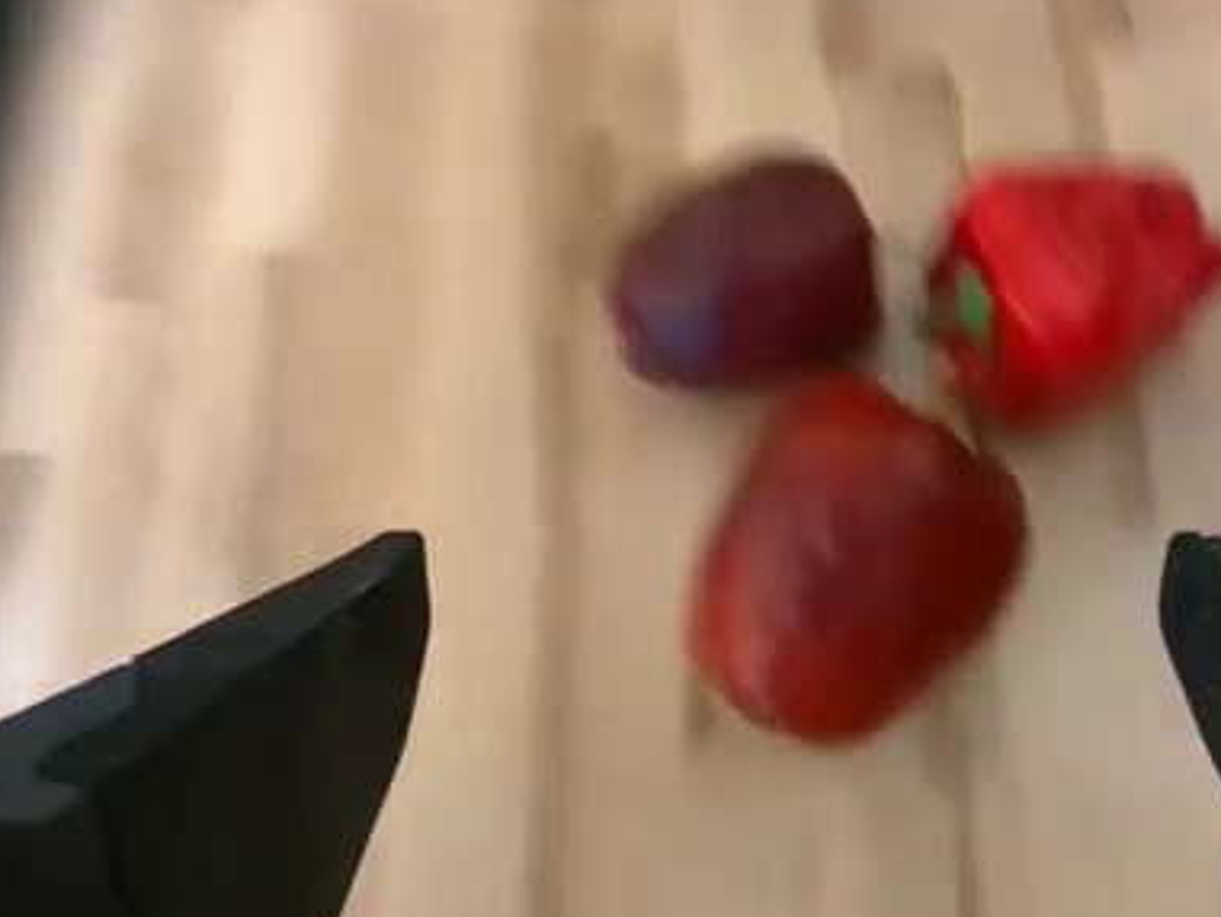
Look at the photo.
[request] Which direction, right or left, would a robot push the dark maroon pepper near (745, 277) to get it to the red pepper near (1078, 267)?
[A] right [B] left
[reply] [A] right
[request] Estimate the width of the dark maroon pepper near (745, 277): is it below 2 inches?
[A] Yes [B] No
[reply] [B] No
